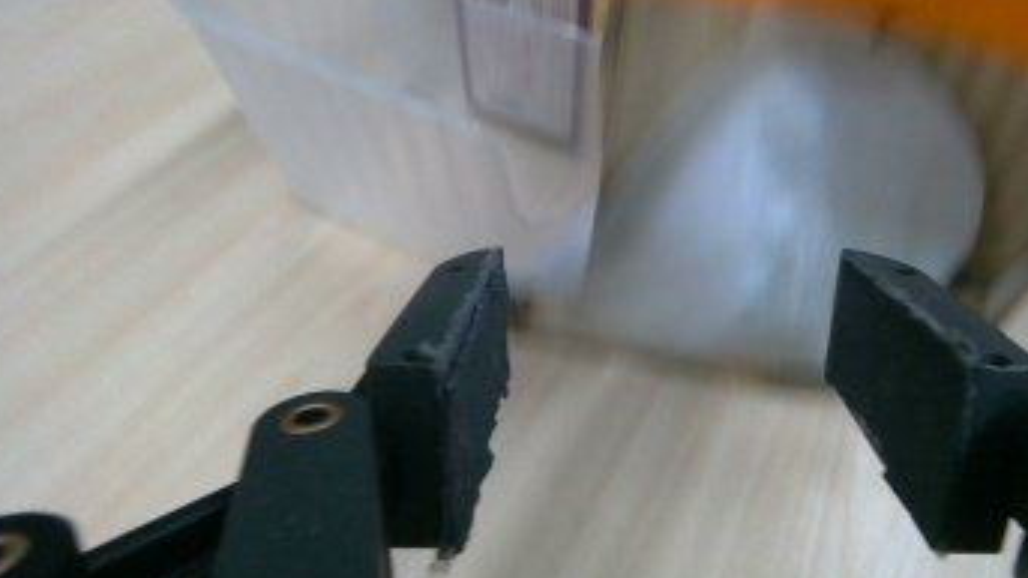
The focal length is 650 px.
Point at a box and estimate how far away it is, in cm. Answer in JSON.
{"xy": [322, 1], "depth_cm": 25.5}
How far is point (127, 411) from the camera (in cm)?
20.6
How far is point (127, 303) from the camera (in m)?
0.229
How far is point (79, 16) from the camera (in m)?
0.329
